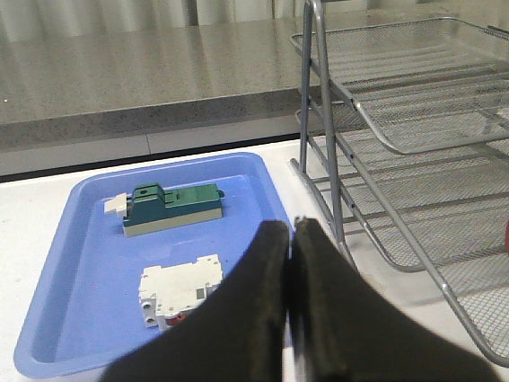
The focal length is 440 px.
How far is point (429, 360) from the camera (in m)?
0.06
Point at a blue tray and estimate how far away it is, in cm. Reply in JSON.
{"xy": [83, 323], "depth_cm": 42.3}
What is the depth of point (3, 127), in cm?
64.6
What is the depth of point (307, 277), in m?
0.09
